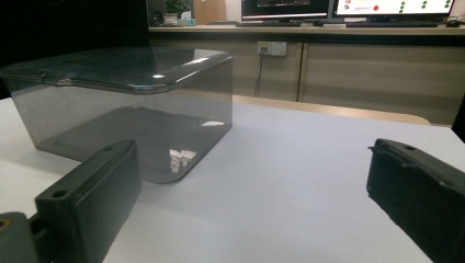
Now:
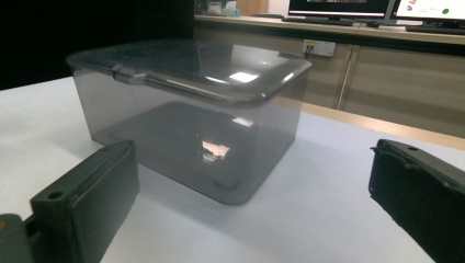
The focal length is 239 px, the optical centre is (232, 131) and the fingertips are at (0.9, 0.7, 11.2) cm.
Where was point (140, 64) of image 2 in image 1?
[68, 69]
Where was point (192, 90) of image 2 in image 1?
[112, 84]
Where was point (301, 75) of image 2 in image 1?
[219, 66]
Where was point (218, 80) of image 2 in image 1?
[135, 73]
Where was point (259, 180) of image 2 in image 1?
[192, 161]
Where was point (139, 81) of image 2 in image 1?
[67, 83]
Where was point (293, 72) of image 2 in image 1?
[212, 64]
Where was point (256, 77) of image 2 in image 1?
[172, 69]
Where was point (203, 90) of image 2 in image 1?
[121, 83]
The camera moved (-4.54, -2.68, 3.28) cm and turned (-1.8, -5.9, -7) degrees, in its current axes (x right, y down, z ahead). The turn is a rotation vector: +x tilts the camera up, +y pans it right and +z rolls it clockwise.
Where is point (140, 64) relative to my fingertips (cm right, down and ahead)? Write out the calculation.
Same point in image 1: (68, 69)
Lens distortion: small
Corrected for the turn = (68, 69) rotated by (1.8, 5.9, 7) degrees = (109, 48)
Shift in x = 109 - 140 = -31 px
Pixels from centre = 109 - 232 = -123 px
Depth = (focal length * move right - pixels from centre * move ahead) / shift = (239 * (-4.54) - (-123) * 3.28) / (-31) = (-1085.06 - (-403.44)) / (-31) = -681.62 / (-31) = 22.0 cm
Right of the camera = (x - centre x) * depth / focal length = (140 - 232) * 22.0 / 239 = -8.5 cm
Down from the camera = (y - centre y) * depth / focal length = (64 - 131) * 22.0 / 239 = -6.2 cm
Offset = (right, down, depth) - fingertips = (-8.5, -6.2, 22.0) - (0.9, 0.7, 11.2) = (-9.4, -6.9, 10.8) cm
If I closed now, would that point be between the fingertips? no
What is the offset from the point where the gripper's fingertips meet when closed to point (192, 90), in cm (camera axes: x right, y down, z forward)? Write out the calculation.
Same point in image 1: (112, 84)
Lens distortion: small
Corrected for the turn = (112, 84) rotated by (1.8, 5.9, 7) degrees = (147, 66)
Shift in x = 147 - 192 = -45 px
Pixels from centre = 147 - 232 = -85 px
Depth = (focal length * move right - pixels from centre * move ahead) / shift = (239 * (-4.54) - (-85) * 3.28) / (-45) = (-1085.06 - (-278.8)) / (-45) = -806.26 / (-45) = 17.9 cm
Right of the camera = (x - centre x) * depth / focal length = (192 - 232) * 17.9 / 239 = -3.0 cm
Down from the camera = (y - centre y) * depth / focal length = (90 - 131) * 17.9 / 239 = -3.1 cm
Offset = (right, down, depth) - fingertips = (-3.0, -3.1, 17.9) - (0.9, 0.7, 11.2) = (-3.9, -3.8, 6.7) cm
If I closed now, would that point be between the fingertips? no
